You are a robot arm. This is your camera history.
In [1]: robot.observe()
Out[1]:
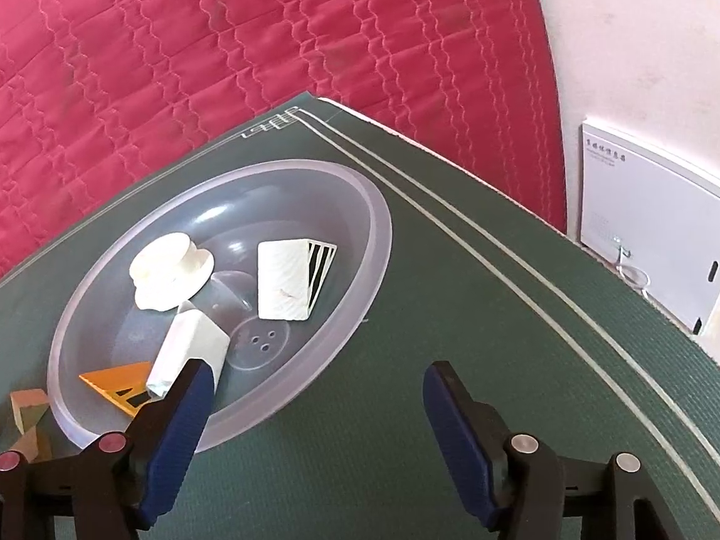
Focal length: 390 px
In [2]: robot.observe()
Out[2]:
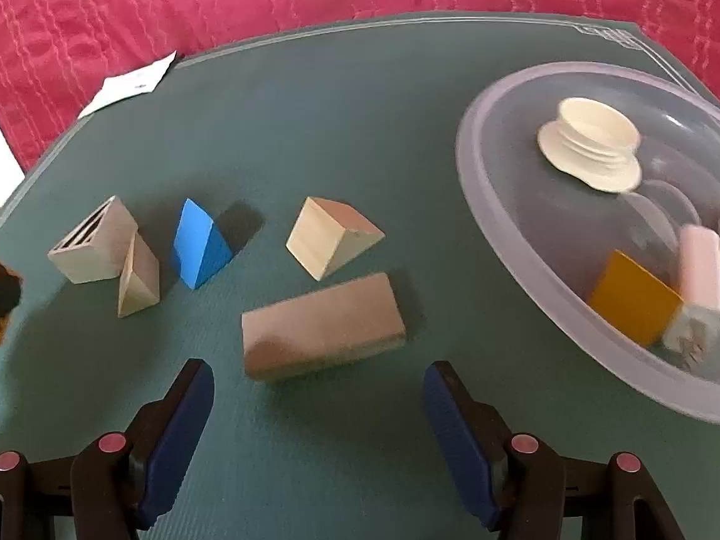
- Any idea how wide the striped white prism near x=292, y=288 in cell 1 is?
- 3.7 centimeters
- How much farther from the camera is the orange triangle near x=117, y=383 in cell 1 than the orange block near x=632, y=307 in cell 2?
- 6.5 centimeters
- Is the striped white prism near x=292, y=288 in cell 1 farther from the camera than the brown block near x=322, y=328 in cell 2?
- yep
